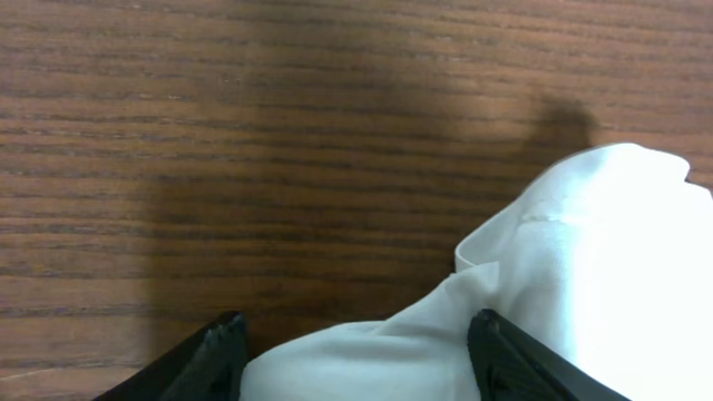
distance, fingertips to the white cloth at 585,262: 63mm
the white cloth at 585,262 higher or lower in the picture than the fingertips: higher
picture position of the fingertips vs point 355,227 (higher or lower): lower
